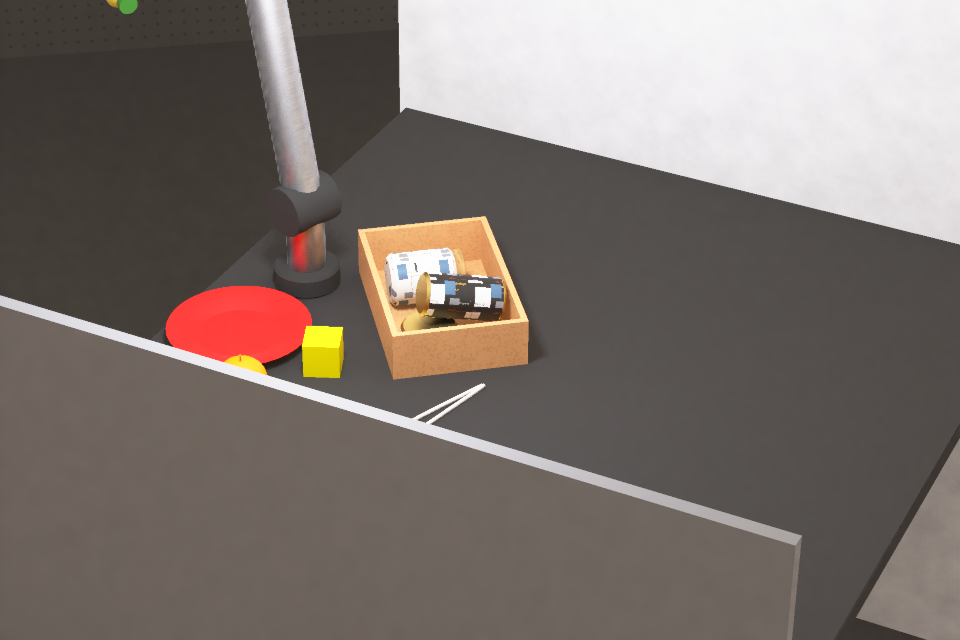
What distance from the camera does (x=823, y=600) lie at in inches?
126.00

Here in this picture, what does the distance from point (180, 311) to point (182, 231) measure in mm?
1784

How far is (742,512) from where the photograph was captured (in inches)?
132.02

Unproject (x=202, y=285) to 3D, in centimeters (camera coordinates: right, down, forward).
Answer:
(-59.1, -7.4, 530.9)

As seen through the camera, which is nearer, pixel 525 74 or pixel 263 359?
pixel 263 359

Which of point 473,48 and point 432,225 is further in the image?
point 473,48

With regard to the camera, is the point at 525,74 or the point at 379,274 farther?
the point at 525,74

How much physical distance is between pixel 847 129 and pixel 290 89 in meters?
0.90

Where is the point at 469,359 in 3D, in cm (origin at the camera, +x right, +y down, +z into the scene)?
(-1.5, 5.7, 362.0)

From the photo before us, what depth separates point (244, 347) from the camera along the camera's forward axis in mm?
3672

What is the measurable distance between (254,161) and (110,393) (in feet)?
8.61

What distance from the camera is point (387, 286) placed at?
377.3cm

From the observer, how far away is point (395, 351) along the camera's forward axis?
3.58 metres

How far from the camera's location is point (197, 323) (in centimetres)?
372.1

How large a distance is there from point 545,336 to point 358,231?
34.2 centimetres

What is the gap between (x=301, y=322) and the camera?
3.71 meters

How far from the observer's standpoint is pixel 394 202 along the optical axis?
4030mm
